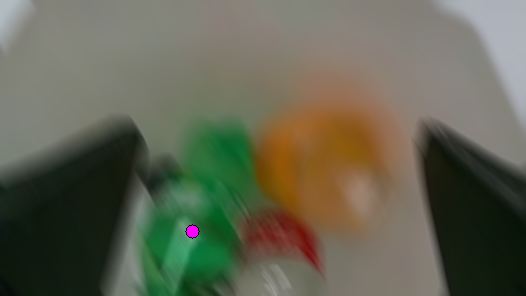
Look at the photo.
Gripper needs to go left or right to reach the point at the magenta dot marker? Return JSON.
{"estimate": "left"}
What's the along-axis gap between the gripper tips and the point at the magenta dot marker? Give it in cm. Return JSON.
{"estimate_cm": 3.7}
